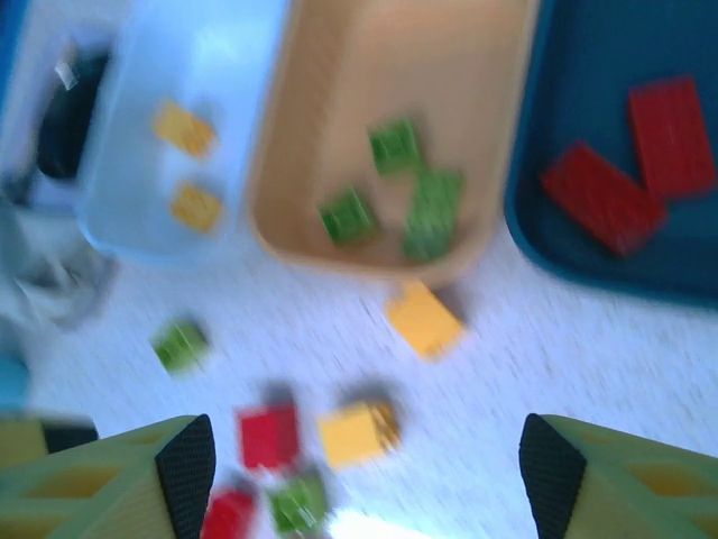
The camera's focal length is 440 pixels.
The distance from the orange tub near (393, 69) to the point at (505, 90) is 8.9 cm.
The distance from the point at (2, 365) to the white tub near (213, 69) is 35.4 cm.
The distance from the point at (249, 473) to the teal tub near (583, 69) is 36.7 cm.
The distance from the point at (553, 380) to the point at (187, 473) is 23.7 cm.
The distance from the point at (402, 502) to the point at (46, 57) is 62.2 cm.
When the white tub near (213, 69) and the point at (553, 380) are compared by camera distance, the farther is the white tub near (213, 69).
